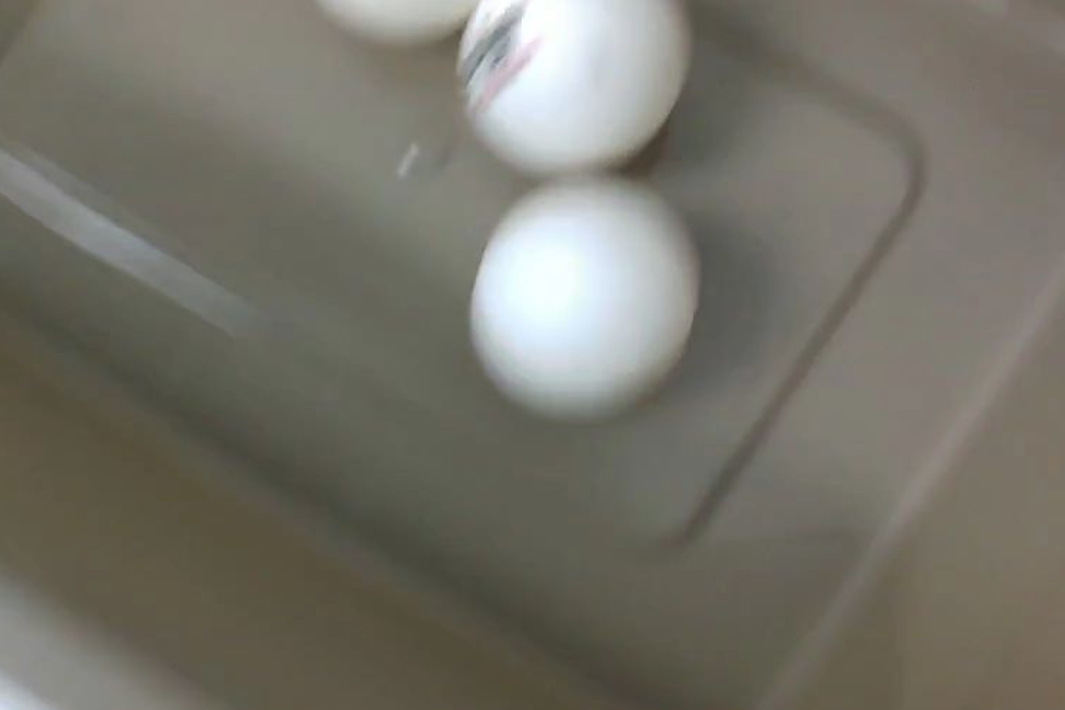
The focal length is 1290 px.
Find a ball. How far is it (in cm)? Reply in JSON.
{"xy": [578, 26], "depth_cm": 22.7}
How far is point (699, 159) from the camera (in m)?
0.26
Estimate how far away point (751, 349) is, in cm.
26.0
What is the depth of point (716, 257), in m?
0.26
